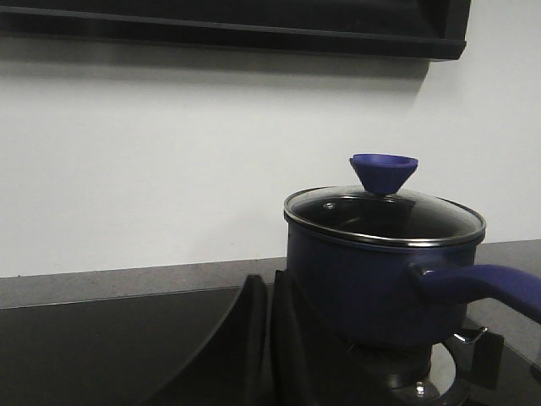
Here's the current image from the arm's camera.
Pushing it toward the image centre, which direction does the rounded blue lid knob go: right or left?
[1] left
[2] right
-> 1
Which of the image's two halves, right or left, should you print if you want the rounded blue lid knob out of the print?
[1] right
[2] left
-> 2
